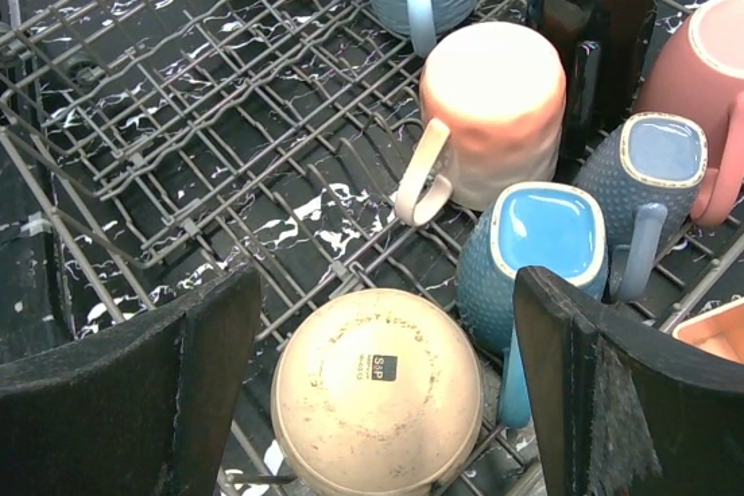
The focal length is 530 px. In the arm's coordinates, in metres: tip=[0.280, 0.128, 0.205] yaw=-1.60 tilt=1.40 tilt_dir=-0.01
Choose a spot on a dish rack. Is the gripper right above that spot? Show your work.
Dish rack: at (206, 112)
Spot straight below the gripper: (420, 357)
Offset right in the image ≈ -0.181 m
Offset up in the image ≈ 0.232 m
Image right, in the arm's axes = (cos(yaw), sin(yaw)) = (cos(-1.60), sin(-1.60)) = (-0.029, -1.000)
Image up, in the arm's axes = (-sin(yaw), cos(yaw)) = (1.000, -0.029)
Move = offset right * image right + offset up * image up = -0.181 * (-0.029, -1.000) + 0.232 * (1.000, -0.029) = (0.237, 0.174) m
New position = tip + move = (0.280, 0.128) + (0.237, 0.174) = (0.517, 0.302) m
Length of the move = sqrt(0.237^2 + 0.174^2) = 0.294 m
Lined up (within 0.02 m)? 0.294 >= 0.02, so no
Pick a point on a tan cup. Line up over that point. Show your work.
Tan cup: at (493, 76)
Spot straight below the gripper: (420, 357)
Offset right in the image ≈ 0.044 m
Offset up in the image ≈ 0.150 m
Image right, in the arm's axes = (cos(yaw), sin(yaw)) = (cos(-1.60), sin(-1.60)) = (-0.029, -1.000)
Image up, in the arm's axes = (-sin(yaw), cos(yaw)) = (1.000, -0.029)
Move = offset right * image right + offset up * image up = 0.044 * (-0.029, -1.000) + 0.150 * (1.000, -0.029) = (0.149, -0.048) m
New position = tip + move = (0.280, 0.128) + (0.149, -0.048) = (0.429, 0.080) m
Length of the move = sqrt(0.149^2 + (-0.048)^2) = 0.157 m
Lined up before moving (within 0.02 m)? 0.157 >= 0.02, so no
